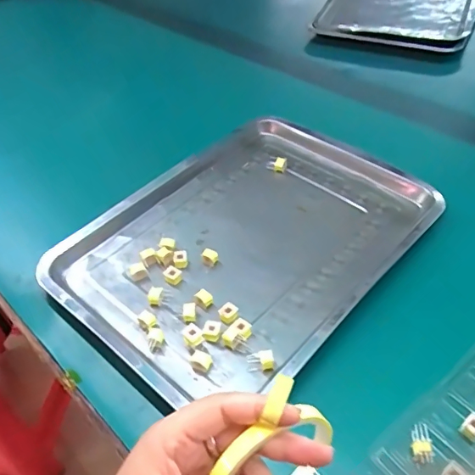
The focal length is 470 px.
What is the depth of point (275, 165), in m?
0.610
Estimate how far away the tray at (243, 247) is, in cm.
53.6
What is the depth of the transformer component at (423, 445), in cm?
35.9
